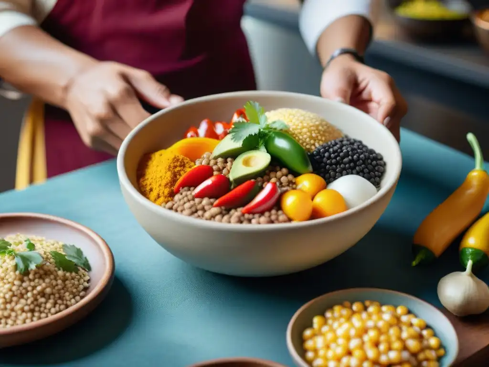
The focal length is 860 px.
What is the distance between the camera and the green chili pepper at (288, 152) (centimeters)?
=> Roughly 92.1 centimetres from the viewpoint.
What is the depth separation between the red chili pepper at (239, 195) and the surface at (25, 13), the farther of the two (centimeters)?
=> Depth difference is 31.6 centimetres.
From the camera's point of view, how much farther is the wristwatch at (344, 53) than the large food bowl at (253, 238) (centimeters)?
=> Something like 37.7 centimetres.
I need to know: is the cilantro sprig at (255, 127) nearer the camera than the surface at (66, 10) is? Answer yes or no.
=> yes
Estimate how far from the lens the avocado slice at (249, 166) is. I need it in centimeters.
=> Roughly 91.9 centimetres from the viewpoint.
